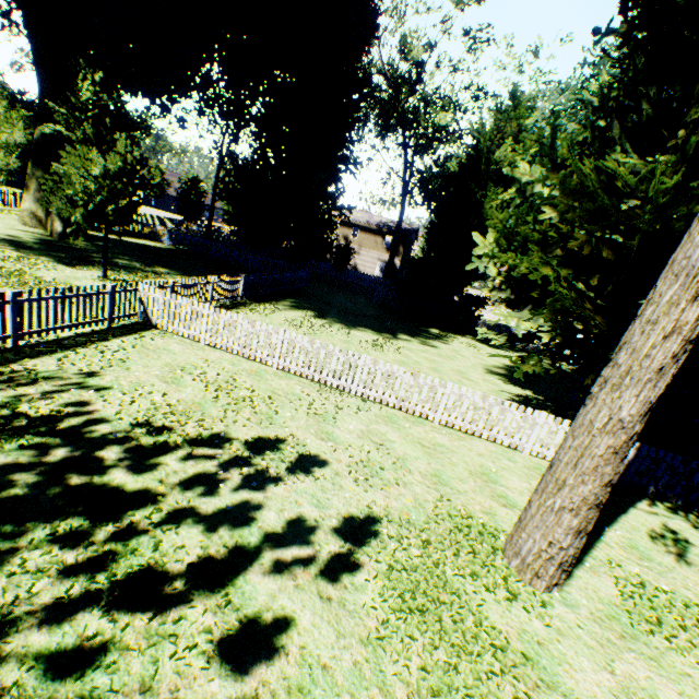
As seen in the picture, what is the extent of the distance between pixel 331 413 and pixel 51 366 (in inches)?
251

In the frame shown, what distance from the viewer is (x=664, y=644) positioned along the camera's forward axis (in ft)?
16.4

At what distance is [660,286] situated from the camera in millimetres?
4430

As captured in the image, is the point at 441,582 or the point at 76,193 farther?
the point at 76,193

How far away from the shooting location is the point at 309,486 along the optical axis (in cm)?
621

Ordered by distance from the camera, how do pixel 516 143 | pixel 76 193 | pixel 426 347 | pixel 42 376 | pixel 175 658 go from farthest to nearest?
pixel 516 143 > pixel 426 347 > pixel 76 193 > pixel 42 376 > pixel 175 658

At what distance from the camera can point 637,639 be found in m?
4.96

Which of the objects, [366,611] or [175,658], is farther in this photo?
[366,611]

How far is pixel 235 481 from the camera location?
19.3 ft

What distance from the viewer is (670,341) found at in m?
4.30

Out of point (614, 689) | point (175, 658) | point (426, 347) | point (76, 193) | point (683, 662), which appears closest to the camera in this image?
point (175, 658)

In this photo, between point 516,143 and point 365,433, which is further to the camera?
point 516,143

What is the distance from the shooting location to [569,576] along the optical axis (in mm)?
5785

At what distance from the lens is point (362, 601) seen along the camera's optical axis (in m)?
4.47

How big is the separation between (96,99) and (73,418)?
12.7 m

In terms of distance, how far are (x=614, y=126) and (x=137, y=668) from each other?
14.7m

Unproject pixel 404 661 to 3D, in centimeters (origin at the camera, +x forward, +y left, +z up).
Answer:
(394, -62, -351)

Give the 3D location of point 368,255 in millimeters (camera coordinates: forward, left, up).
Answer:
(52219, -2856, 14115)

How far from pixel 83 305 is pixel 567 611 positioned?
487 inches

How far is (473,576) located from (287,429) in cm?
434

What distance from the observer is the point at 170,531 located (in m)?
4.71

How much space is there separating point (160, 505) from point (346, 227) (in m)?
51.2

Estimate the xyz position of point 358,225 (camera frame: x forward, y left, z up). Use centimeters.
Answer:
(5153, -137, 1828)
